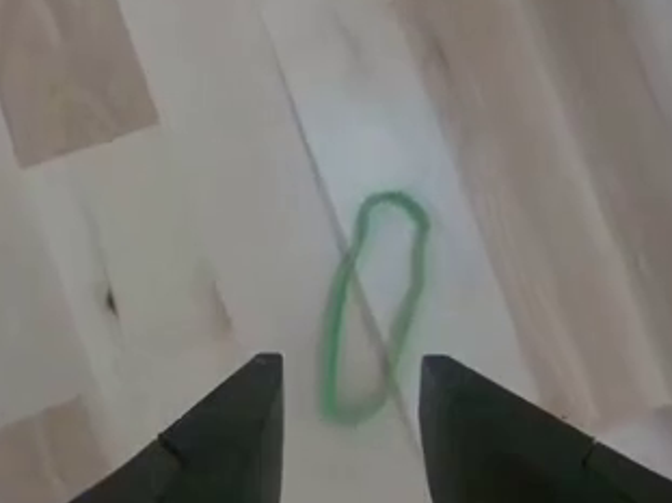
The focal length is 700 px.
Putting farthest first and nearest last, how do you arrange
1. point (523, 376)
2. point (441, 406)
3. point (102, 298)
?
point (523, 376), point (102, 298), point (441, 406)

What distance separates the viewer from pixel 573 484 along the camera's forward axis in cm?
6.7

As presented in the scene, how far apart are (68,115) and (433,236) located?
0.412 ft

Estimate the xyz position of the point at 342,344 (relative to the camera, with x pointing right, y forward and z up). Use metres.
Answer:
(0.001, 0.228, -0.030)

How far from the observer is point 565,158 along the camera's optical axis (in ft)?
0.808

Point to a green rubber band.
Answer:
[374, 305]

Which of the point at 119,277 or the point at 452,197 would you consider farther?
the point at 452,197

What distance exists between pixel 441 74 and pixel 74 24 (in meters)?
0.123

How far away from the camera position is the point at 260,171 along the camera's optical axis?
0.228 metres

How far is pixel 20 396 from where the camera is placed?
21.0cm

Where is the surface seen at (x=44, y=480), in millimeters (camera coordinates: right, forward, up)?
(-91, 209, -71)

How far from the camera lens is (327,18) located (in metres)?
0.236

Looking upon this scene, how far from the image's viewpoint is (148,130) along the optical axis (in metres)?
0.223

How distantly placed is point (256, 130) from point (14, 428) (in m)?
0.121

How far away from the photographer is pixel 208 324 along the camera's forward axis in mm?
221

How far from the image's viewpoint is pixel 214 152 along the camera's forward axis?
0.742 feet

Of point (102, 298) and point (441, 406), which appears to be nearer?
point (441, 406)

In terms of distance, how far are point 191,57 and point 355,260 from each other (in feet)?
0.281
